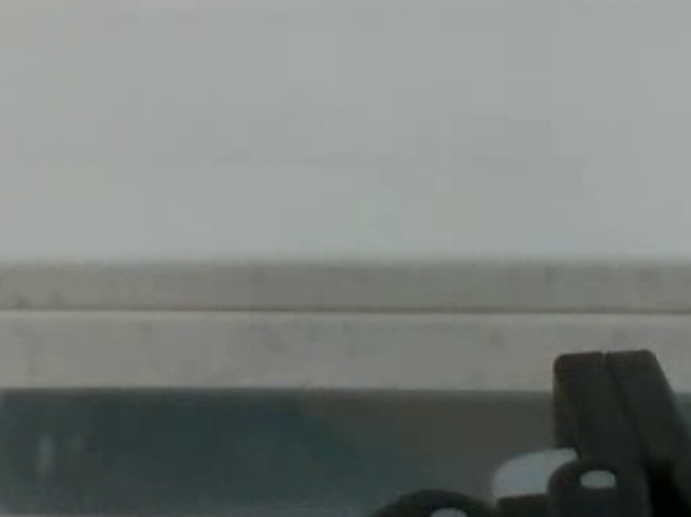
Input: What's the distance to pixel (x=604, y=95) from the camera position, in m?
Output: 0.24 meters
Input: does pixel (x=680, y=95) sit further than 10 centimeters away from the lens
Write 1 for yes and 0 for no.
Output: 1
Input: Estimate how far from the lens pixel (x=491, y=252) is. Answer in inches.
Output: 9 inches
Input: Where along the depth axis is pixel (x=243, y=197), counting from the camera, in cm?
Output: 24 centimeters
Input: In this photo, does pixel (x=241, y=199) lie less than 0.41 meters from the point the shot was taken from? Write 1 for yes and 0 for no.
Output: 1
